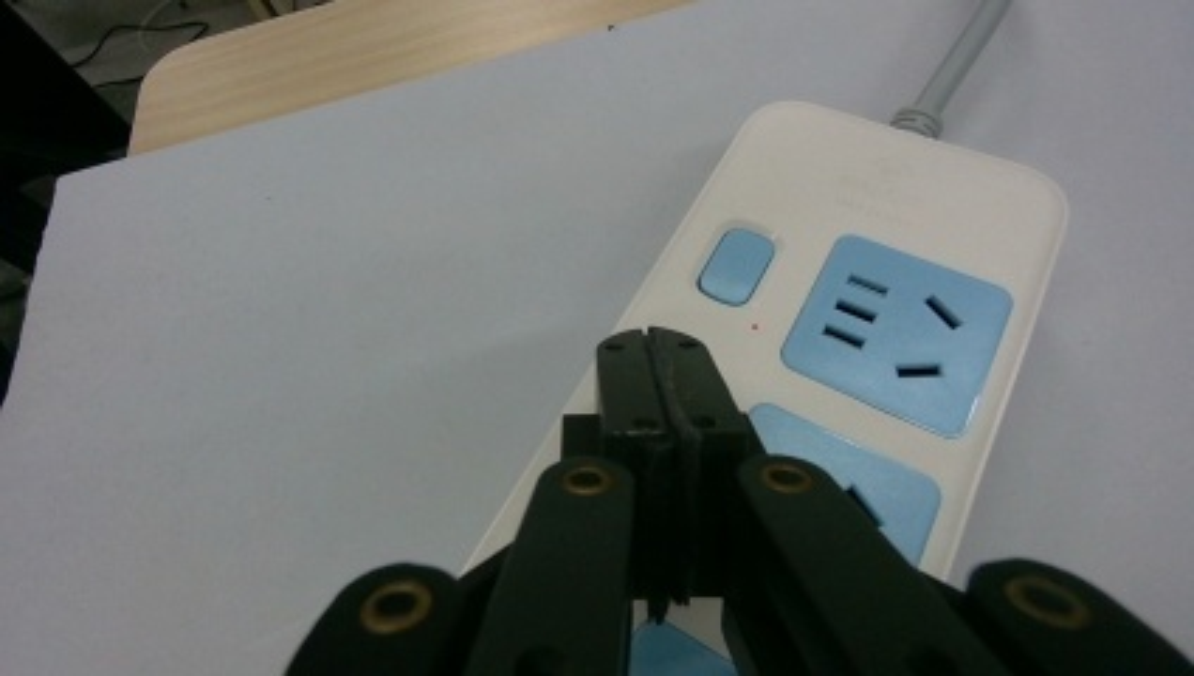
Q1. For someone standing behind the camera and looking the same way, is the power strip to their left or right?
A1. right

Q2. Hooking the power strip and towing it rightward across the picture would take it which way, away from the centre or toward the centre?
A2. away from the centre

